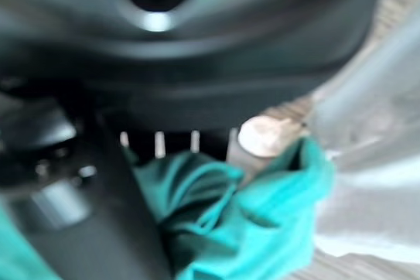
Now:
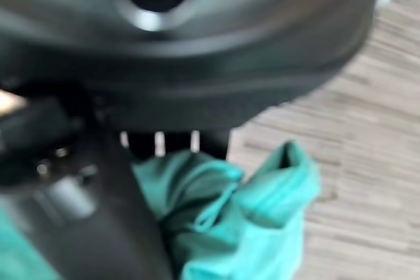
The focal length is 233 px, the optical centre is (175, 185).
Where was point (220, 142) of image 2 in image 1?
on the gripper
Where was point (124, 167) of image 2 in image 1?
on the gripper
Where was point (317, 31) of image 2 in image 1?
on the gripper
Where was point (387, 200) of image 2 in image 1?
out of view
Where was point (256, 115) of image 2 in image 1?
on the gripper
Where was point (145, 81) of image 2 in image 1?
on the gripper
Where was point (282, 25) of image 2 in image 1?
on the gripper
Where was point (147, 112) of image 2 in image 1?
on the gripper
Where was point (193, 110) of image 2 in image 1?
on the gripper
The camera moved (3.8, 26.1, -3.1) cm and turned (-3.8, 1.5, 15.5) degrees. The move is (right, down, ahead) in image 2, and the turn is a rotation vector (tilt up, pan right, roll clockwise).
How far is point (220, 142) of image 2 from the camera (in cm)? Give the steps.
Same point in image 1: it moves with the camera, so can't triangulate
Estimated depth: about 10.1 cm
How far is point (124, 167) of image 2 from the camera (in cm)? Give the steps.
Same point in image 1: it moves with the camera, so can't triangulate
Estimated depth: about 6.2 cm
